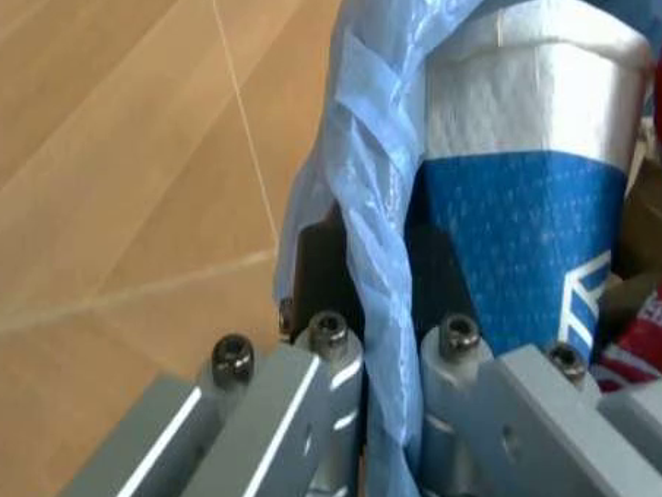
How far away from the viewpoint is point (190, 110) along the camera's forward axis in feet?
2.00

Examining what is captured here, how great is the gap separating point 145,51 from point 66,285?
28.0 cm

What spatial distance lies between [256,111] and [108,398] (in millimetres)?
324

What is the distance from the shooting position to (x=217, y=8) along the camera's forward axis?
0.70 metres

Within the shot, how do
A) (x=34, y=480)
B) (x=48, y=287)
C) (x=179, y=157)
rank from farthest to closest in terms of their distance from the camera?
(x=179, y=157) > (x=48, y=287) > (x=34, y=480)

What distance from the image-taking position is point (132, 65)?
62.3cm

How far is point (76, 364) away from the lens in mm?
452

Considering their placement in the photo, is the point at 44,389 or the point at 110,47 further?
the point at 110,47

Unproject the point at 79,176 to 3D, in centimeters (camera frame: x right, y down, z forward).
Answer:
(-28.9, -6.2, 53.7)

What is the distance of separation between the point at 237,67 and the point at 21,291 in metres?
0.34

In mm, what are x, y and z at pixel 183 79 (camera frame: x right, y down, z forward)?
(-200, -172, 631)

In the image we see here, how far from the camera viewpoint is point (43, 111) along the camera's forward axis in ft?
1.85

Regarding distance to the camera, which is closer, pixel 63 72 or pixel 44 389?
pixel 44 389

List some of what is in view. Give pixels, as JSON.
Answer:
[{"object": "blue-white can", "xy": [526, 238]}]

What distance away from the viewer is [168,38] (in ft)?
2.16

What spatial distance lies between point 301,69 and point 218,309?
31.3cm

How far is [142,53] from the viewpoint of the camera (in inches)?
25.02

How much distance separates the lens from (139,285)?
0.50 metres
